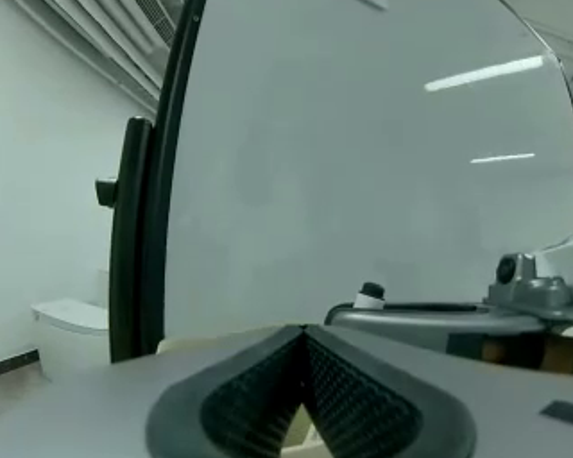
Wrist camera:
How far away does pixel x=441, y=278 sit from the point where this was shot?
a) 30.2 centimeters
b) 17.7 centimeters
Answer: a
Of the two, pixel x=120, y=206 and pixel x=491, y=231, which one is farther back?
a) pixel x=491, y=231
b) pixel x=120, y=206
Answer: a
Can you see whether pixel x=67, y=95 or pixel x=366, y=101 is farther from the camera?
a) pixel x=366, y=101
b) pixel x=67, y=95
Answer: b
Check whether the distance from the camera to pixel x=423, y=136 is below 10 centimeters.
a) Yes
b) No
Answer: b
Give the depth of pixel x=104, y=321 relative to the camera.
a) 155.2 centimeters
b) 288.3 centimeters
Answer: a
